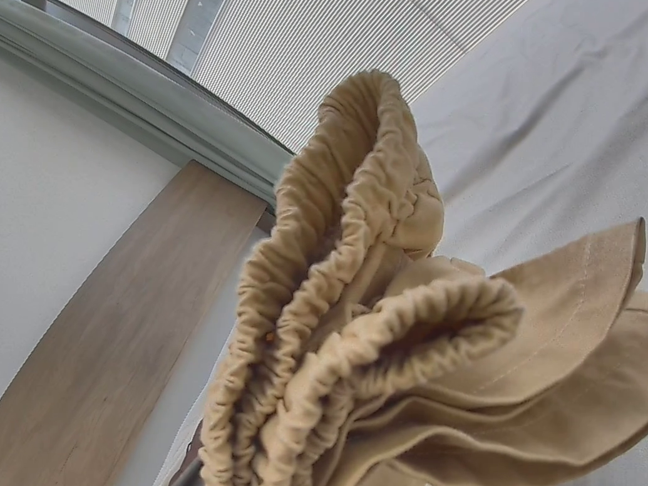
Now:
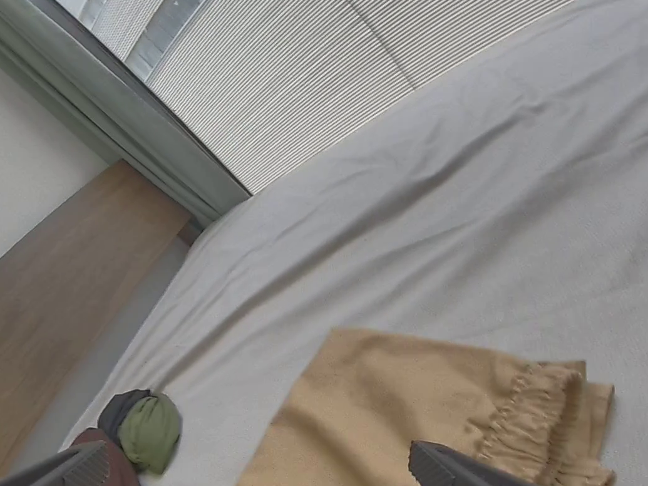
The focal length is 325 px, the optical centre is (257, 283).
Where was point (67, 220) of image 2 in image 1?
[153, 223]
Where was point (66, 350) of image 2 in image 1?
[169, 344]
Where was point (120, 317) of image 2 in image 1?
[216, 308]
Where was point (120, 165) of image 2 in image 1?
[192, 165]
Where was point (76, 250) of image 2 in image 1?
[165, 250]
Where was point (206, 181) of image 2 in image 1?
[278, 168]
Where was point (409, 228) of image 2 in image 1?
[507, 181]
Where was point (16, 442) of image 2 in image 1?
[132, 436]
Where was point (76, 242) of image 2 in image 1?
[164, 243]
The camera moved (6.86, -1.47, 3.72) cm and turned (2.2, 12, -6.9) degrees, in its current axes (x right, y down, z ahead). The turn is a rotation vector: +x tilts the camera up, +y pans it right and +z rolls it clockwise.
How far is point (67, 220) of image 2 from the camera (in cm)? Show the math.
Match in image 1: (153, 223)
Lens distortion: too large to triangulate
Estimated depth: about 102.0 cm
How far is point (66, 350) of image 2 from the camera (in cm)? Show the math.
Match in image 1: (169, 344)
Lens distortion: too large to triangulate
Estimated depth: about 87.6 cm
